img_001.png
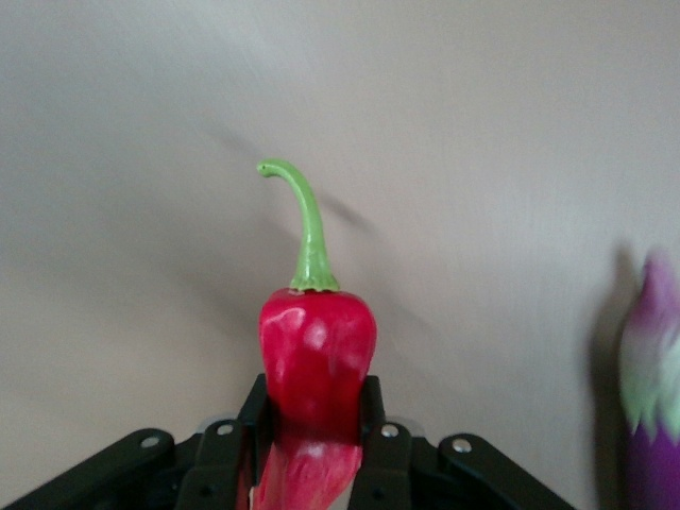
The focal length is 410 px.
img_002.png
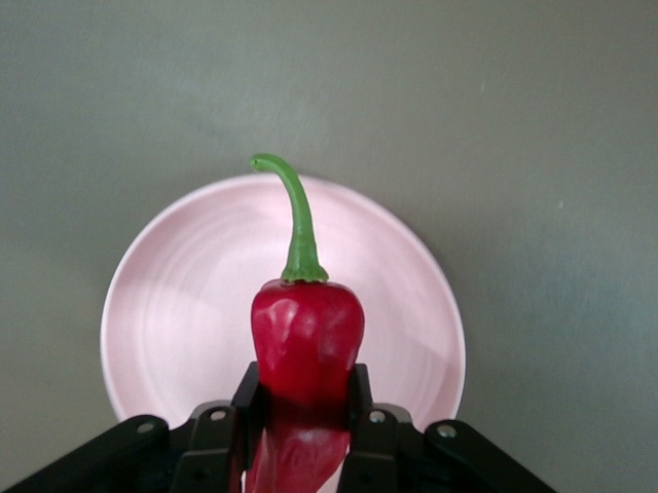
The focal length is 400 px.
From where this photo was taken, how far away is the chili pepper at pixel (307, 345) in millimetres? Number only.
124
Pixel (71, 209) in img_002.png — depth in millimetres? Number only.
237
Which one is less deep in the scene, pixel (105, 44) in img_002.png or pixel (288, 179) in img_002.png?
pixel (288, 179) in img_002.png
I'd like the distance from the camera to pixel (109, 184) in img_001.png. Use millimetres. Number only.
202
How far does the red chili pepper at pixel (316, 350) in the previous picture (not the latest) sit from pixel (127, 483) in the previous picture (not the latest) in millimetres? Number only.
58
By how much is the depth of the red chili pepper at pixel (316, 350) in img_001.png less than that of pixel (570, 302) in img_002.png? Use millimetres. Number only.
96
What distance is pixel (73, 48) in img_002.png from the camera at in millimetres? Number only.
223
